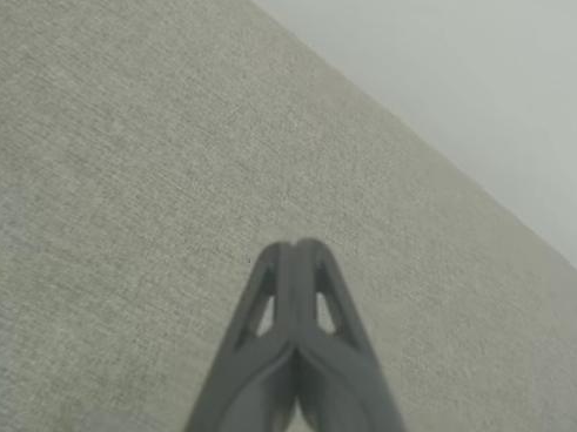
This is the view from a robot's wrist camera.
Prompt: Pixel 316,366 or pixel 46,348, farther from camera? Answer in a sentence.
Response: My answer is pixel 46,348.

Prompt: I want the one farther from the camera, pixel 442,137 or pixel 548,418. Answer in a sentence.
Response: That would be pixel 442,137.

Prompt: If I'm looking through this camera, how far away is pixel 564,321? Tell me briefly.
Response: 39.1 cm, roughly.

